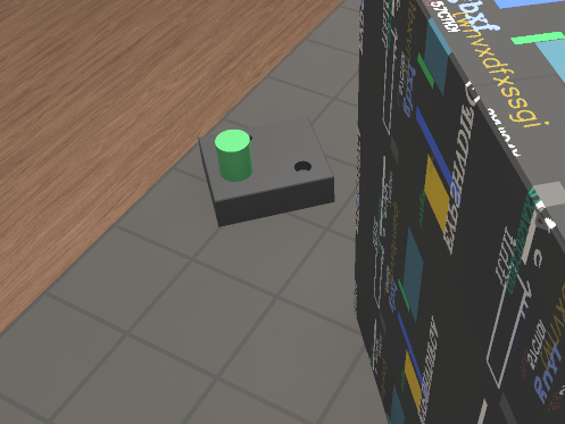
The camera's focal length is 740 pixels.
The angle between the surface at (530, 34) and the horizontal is 0°.
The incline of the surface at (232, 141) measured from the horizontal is 0°.
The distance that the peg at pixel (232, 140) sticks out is 2.0 cm.
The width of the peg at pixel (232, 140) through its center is 1.7 cm.
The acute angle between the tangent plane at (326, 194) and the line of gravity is 0°.
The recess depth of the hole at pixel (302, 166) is 0.6 cm.
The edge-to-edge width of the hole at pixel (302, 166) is 0.9 cm.
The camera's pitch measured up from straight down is 44°.
